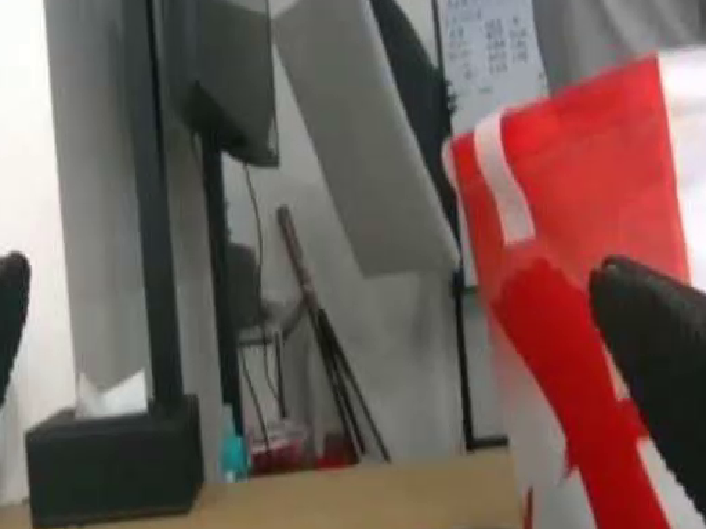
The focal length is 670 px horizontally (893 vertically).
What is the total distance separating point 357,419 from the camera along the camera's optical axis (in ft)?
9.506

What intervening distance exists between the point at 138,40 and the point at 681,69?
0.835 meters

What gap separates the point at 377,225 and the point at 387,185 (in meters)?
0.150

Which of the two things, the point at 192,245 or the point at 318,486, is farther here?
the point at 192,245

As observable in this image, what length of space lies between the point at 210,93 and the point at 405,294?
2188mm

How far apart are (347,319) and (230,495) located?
2.186m

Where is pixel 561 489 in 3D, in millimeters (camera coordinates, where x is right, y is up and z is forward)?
(132, -109, 451)

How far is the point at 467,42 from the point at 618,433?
2.569 m

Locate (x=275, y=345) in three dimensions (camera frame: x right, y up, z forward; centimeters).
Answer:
(-24.9, -19.4, 212.4)

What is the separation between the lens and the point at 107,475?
779mm

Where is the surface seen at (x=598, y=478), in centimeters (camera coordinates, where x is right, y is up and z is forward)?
(14.0, -9.3, 40.9)

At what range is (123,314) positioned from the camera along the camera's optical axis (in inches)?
42.29

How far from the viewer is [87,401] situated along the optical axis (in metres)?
0.823

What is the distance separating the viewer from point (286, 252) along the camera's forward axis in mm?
2997

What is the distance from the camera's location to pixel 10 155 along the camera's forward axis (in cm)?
89.4

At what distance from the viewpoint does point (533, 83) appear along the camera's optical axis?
112.13 inches

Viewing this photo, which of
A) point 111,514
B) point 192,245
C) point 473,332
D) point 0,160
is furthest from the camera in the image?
point 473,332

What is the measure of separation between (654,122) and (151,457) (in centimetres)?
61.9

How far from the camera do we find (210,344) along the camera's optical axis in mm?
1476

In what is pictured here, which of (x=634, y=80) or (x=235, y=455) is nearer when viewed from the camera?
(x=634, y=80)

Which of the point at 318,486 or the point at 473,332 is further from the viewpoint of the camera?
the point at 473,332

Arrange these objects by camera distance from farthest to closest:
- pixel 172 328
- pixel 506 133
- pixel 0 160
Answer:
pixel 172 328 → pixel 0 160 → pixel 506 133

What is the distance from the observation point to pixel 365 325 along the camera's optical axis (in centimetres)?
302.9
